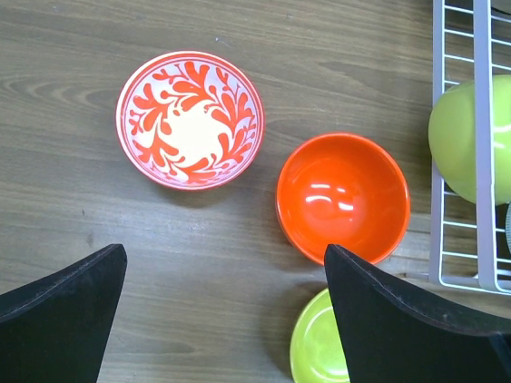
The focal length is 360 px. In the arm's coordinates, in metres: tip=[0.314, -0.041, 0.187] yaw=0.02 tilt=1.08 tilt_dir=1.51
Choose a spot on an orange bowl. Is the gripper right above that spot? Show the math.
Orange bowl: pixel (342, 190)
Going straight down, the gripper lands at: (204, 267)
Error right in the picture: about 0.119 m
Error up in the picture: about 0.067 m
Picture right, in the arm's axes = (cos(yaw), sin(yaw)) = (cos(0.02), sin(0.02)) = (1.000, 0.020)
Picture up, in the arm's axes = (-sin(yaw), cos(yaw)) = (-0.020, 1.000)
Move = error right * picture right + error up * picture up = 0.119 * (1.000, 0.020) + 0.067 * (-0.020, 1.000) = (0.118, 0.069) m
Goal = tip + move = (0.314, -0.041) + (0.118, 0.069) = (0.432, 0.028) m
Distance to move = sqrt(0.118^2 + 0.069^2) = 0.137 m
Lined up (within 0.02 m)? 0.137 >= 0.02, so no
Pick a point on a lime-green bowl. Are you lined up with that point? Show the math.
Lime-green bowl: pixel (316, 353)
Going straight down, the gripper lands at: (204, 267)
Error right in the picture: about 0.099 m
Error up in the picture: about -0.075 m
Picture right, in the arm's axes = (cos(yaw), sin(yaw)) = (cos(0.02), sin(0.02)) = (1.000, 0.020)
Picture up, in the arm's axes = (-sin(yaw), cos(yaw)) = (-0.020, 1.000)
Move = error right * picture right + error up * picture up = 0.099 * (1.000, 0.020) + (-0.075) * (-0.020, 1.000) = (0.101, -0.073) m
Goal = tip + move = (0.314, -0.041) + (0.101, -0.073) = (0.415, -0.114) m
Distance to move = sqrt(0.101^2 + (-0.073)^2) = 0.125 m
Lined up (within 0.02 m)? 0.125 >= 0.02, so no
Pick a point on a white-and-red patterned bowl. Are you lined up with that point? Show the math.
White-and-red patterned bowl: pixel (191, 117)
Going straight down, the gripper lands at: (204, 267)
Error right in the picture: about -0.014 m
Error up in the picture: about 0.132 m
Picture right, in the arm's axes = (cos(yaw), sin(yaw)) = (cos(0.02), sin(0.02)) = (1.000, 0.020)
Picture up, in the arm's axes = (-sin(yaw), cos(yaw)) = (-0.020, 1.000)
Move = error right * picture right + error up * picture up = -0.014 * (1.000, 0.020) + 0.132 * (-0.020, 1.000) = (-0.017, 0.132) m
Goal = tip + move = (0.314, -0.041) + (-0.017, 0.132) = (0.297, 0.091) m
Distance to move = sqrt((-0.017)^2 + 0.132^2) = 0.133 m
Lined up (within 0.02 m)? 0.133 >= 0.02, so no
